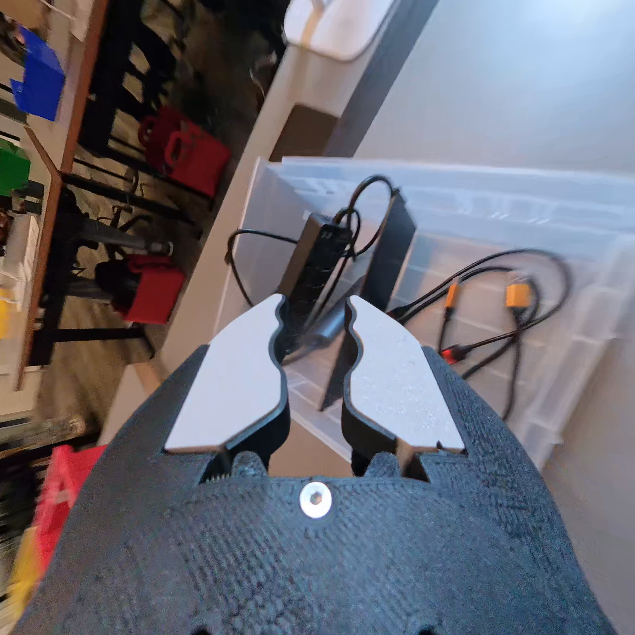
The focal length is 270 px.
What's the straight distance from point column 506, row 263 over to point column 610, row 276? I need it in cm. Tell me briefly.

I get 7.4 cm.

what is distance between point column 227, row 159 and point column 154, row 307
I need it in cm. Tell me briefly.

It's about 105.4 cm.

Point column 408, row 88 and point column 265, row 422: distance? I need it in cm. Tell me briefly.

I'd say 36.2 cm.

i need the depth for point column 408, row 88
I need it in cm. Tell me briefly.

28.2 cm or so.

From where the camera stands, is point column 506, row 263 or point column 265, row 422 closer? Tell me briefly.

I'd say point column 265, row 422.

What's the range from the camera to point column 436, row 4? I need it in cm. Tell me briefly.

Approximately 26.9 cm.

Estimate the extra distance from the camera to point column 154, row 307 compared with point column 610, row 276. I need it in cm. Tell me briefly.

162.5 cm more distance.

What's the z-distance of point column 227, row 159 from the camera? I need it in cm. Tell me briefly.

About 156.3 cm.

